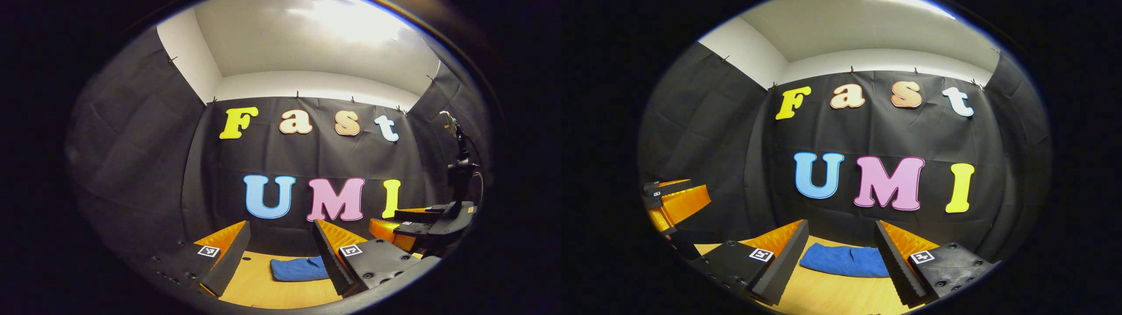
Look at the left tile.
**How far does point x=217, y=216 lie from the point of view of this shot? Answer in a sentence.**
Point x=217, y=216 sits 34.0 in from the camera.

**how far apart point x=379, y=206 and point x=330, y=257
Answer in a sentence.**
Between point x=379, y=206 and point x=330, y=257, the distance is 36.6 in.

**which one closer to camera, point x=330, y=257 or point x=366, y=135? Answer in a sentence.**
Looking at point x=330, y=257 and point x=366, y=135, the camera sits closer to point x=330, y=257.

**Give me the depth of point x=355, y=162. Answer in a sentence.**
By my estimate, point x=355, y=162 is 32.4 in from the camera.

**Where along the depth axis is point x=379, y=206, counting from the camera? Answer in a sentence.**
Point x=379, y=206 appears at a camera distance of 27.7 in.

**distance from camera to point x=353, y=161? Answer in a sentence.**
Point x=353, y=161 appears at a camera distance of 32.5 in.

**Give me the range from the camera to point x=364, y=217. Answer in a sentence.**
The estimated depth of point x=364, y=217 from the camera is 27.7 in.

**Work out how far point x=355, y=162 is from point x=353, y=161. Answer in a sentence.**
The Euclidean distance from point x=355, y=162 to point x=353, y=161 measures 0.5 in.

